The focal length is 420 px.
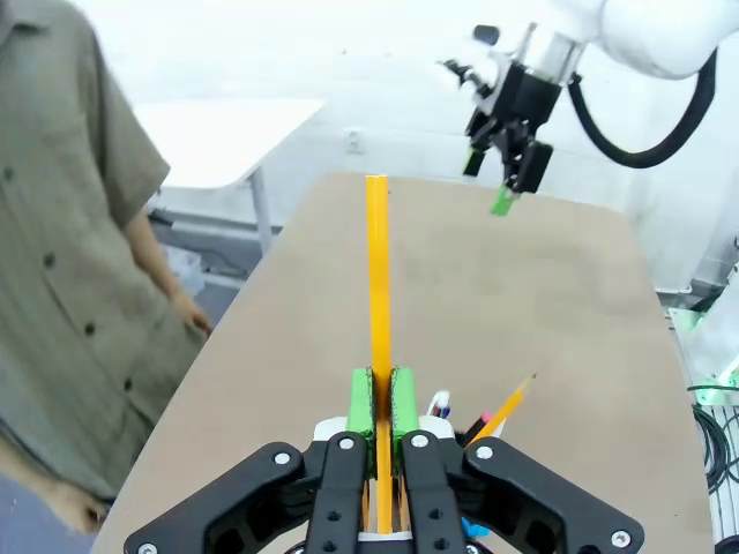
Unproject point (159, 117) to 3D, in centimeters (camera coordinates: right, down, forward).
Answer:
(-65.9, -52.3, 113.4)

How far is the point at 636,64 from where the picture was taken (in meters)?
0.307

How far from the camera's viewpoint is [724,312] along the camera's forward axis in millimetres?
519

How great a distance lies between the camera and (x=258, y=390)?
0.420 meters

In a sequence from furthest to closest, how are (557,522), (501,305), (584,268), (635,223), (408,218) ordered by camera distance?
1. (635,223)
2. (408,218)
3. (584,268)
4. (501,305)
5. (557,522)

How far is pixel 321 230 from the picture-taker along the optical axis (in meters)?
0.632

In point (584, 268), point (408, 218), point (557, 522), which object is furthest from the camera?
point (408, 218)

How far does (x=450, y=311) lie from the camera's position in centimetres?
50.8

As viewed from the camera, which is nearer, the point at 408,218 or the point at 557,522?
the point at 557,522

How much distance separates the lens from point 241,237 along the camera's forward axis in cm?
199.6

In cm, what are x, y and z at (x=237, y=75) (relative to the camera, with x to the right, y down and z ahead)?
(-55.5, -87.4, 155.4)

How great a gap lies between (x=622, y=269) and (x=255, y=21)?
1542 mm

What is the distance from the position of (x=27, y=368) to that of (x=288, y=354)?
30.1cm

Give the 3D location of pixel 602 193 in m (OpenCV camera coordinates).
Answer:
(0.945, -0.364, 1.491)

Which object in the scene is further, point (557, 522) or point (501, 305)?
point (501, 305)

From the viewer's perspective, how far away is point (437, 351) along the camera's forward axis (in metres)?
0.460

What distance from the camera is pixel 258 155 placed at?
0.860m

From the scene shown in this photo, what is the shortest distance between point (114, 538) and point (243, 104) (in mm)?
1186

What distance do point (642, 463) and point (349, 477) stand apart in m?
0.405

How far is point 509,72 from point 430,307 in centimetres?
29.1

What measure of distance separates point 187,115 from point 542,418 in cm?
121.0

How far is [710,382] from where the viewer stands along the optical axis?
53.7 centimetres
